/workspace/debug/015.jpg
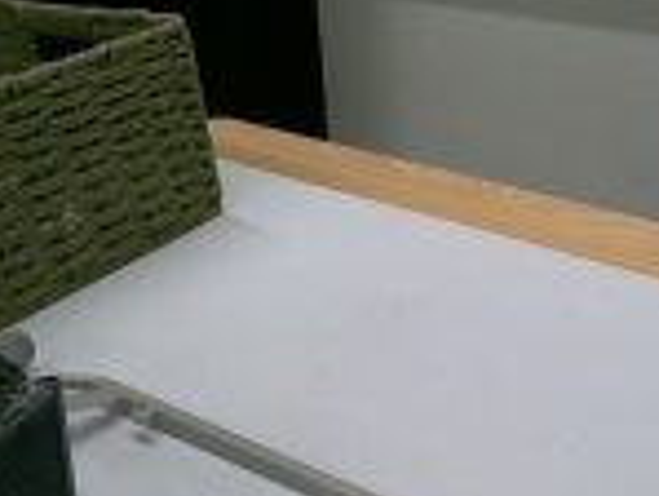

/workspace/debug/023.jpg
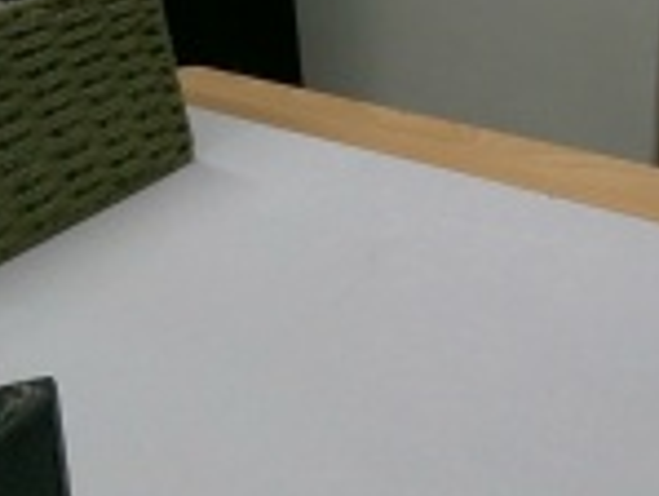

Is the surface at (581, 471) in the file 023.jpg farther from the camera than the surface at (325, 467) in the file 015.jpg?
nope
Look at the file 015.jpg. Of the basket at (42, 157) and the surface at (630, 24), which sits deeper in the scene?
the surface at (630, 24)
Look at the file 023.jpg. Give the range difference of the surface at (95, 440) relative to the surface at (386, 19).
around -1.423 m
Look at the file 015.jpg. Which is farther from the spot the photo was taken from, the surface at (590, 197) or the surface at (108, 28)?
the surface at (590, 197)
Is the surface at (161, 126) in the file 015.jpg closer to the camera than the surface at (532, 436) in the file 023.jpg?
nope
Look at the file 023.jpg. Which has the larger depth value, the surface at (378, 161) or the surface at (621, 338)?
the surface at (378, 161)
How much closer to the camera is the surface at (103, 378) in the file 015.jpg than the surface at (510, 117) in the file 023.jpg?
1.275 m
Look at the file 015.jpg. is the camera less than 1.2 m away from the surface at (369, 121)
nope
